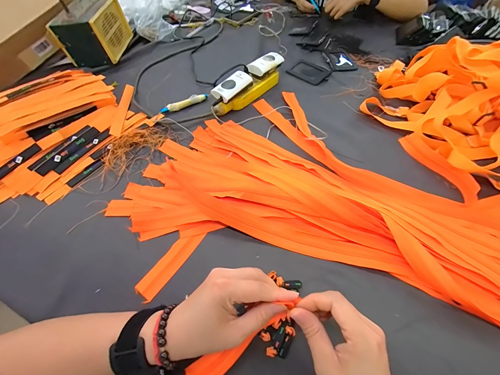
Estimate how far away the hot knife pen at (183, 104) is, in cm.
58.4
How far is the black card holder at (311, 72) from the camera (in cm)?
64.8
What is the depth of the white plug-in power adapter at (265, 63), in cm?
58.7
